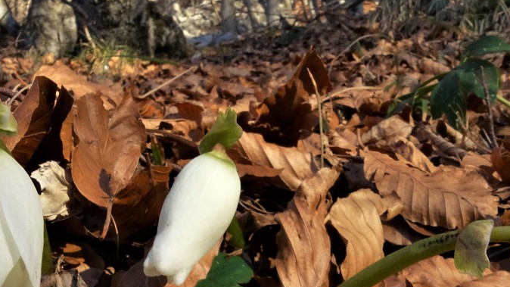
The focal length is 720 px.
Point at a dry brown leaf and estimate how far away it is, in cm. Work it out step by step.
Position in the image: (432, 191)
Edges: (363, 169), (497, 211)
Size in pixels = √((497 − 363)² + (211 − 169)²) = 140 px
Actual size ≈ 4.9 cm
Depth = focal length × actual size ÷ size in pixels = 720 × 4.9 ÷ 140 = 25.2 cm
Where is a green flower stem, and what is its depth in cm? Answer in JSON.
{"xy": [411, 259], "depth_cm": 16.7}
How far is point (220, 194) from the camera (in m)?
0.18
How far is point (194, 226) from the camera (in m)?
0.17
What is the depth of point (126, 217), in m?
0.23
